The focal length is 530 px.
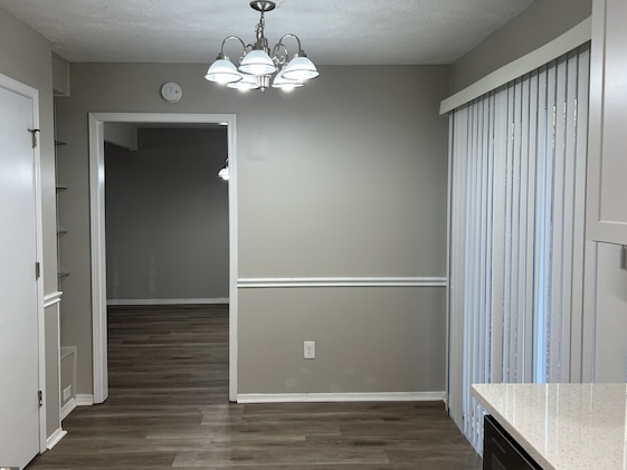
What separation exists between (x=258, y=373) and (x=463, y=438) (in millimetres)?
1469

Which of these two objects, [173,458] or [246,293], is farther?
[246,293]

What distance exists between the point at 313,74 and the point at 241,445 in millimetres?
2204

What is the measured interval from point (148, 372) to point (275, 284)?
1585mm

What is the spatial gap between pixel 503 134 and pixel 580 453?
192 centimetres

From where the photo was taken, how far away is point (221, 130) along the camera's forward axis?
748 centimetres

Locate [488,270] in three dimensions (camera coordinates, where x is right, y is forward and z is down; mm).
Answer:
(996, 3069, 203)

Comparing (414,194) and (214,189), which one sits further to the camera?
(214,189)

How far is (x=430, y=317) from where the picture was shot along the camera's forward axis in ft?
13.1

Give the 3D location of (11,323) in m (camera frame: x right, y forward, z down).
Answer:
(-1.54, 2.69, 0.45)

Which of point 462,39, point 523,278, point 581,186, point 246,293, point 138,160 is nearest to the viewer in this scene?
point 581,186

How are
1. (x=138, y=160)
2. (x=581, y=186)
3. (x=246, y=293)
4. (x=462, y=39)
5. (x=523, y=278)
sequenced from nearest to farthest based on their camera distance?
(x=581, y=186) → (x=523, y=278) → (x=462, y=39) → (x=246, y=293) → (x=138, y=160)

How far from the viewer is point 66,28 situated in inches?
116

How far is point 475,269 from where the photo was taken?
3.26 meters

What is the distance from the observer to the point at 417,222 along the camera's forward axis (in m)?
3.93

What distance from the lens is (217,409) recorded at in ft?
12.4

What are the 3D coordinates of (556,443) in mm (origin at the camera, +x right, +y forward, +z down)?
(598, 1345, 515)

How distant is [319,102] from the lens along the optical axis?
3.83 meters

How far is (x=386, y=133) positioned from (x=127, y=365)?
120 inches

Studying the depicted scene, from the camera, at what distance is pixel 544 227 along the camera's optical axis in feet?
8.01

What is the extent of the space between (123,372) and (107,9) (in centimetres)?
309

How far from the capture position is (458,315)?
11.7 ft

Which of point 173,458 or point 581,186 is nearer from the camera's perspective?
point 581,186
